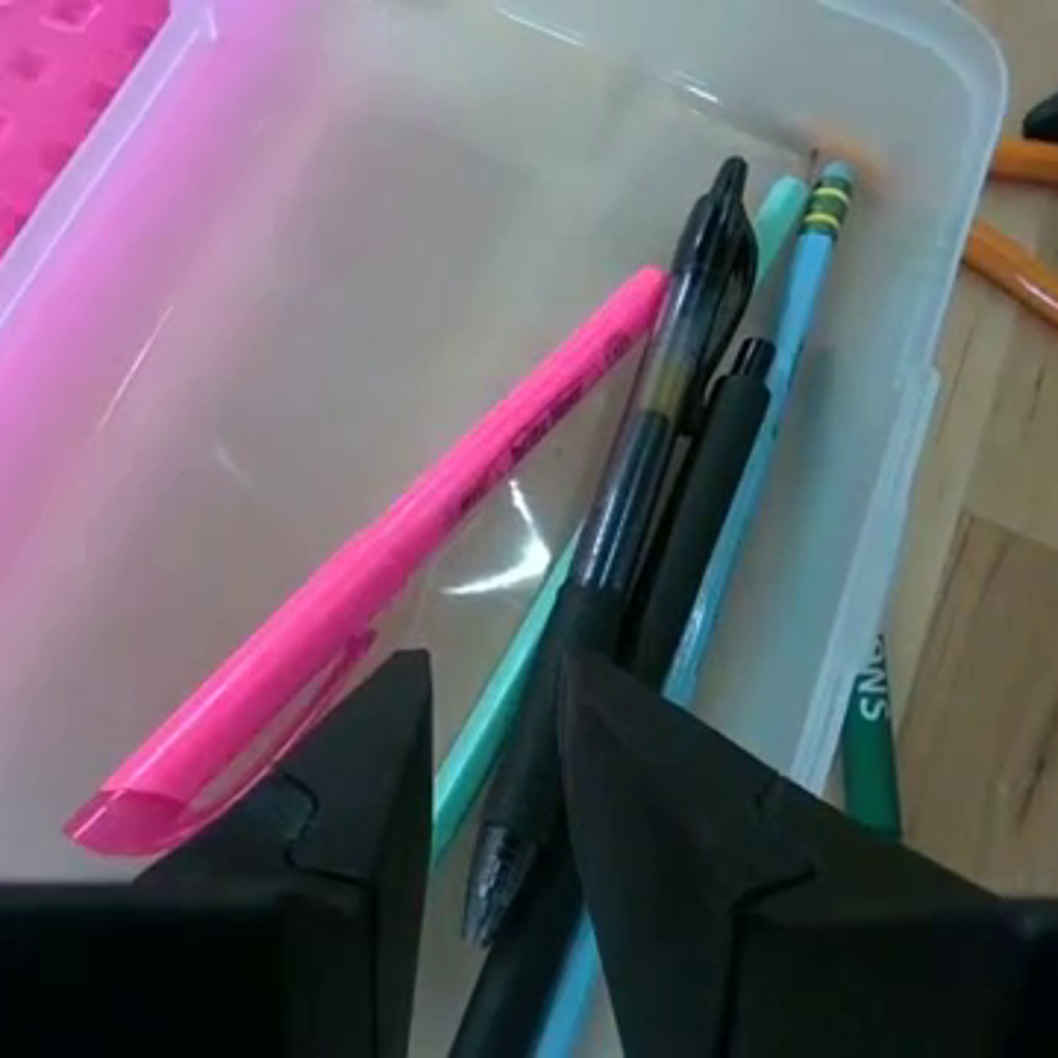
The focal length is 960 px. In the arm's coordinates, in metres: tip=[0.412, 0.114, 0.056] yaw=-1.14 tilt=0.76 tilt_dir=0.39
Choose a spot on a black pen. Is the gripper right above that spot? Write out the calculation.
Black pen: pixel (712, 274)
Where the gripper would land: (478, 765)
Gap right in the image ~ 0.044 m
Gap up in the image ~ 0.086 m
Image right, in the arm's axes = (cos(yaw), sin(yaw)) = (cos(-1.14), sin(-1.14)) = (0.418, -0.909)
Image up, in the arm's axes = (-sin(yaw), cos(yaw)) = (0.909, 0.418)
Move = gap right * image right + gap up * image up = 0.044 * (0.418, -0.909) + 0.086 * (0.909, 0.418) = (0.097, -0.004) m
Goal = tip + move = (0.412, 0.114) + (0.097, -0.004) = (0.509, 0.110) m
Length of the move = sqrt(0.097**2 + (-0.004)**2) = 0.097 m
Lined up (within 0.02 m)? 0.097 >= 0.02, so no
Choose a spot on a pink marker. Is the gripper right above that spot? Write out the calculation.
Pink marker: pixel (195, 765)
Where the gripper would land: (478, 765)
Gap right in the image ~ -0.042 m
Gap up in the image ~ -0.001 m
Image right, in the arm's axes = (cos(yaw), sin(yaw)) = (cos(-1.14), sin(-1.14)) = (0.418, -0.909)
Image up, in the arm's axes = (-sin(yaw), cos(yaw)) = (0.909, 0.418)
Move = gap right * image right + gap up * image up = -0.042 * (0.418, -0.909) + (-0.001) * (0.909, 0.418) = (-0.018, 0.038) m
Goal = tip + move = (0.412, 0.114) + (-0.018, 0.038) = (0.394, 0.152) m
Length of the move = sqrt((-0.018)**2 + 0.038**2) = 0.042 m
Lined up (within 0.02 m)? 0.042 >= 0.02, so no
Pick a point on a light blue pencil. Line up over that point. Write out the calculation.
Light blue pencil: pixel (830, 204)
Where the gripper would land: (478, 765)
Gap right in the image ~ 0.071 m
Gap up in the image ~ 0.107 m
Image right, in the arm's axes = (cos(yaw), sin(yaw)) = (cos(-1.14), sin(-1.14)) = (0.418, -0.909)
Image up, in the arm's axes = (-sin(yaw), cos(yaw)) = (0.909, 0.418)
Move = gap right * image right + gap up * image up = 0.071 * (0.418, -0.909) + 0.107 * (0.909, 0.418) = (0.127, -0.020) m
Goal = tip + move = (0.412, 0.114) + (0.127, -0.020) = (0.539, 0.094) m
Length of the move = sqrt(0.127**2 + (-0.020)**2) = 0.129 m
Lined up to begin with (within 0.02 m)? 0.129 >= 0.02, so no
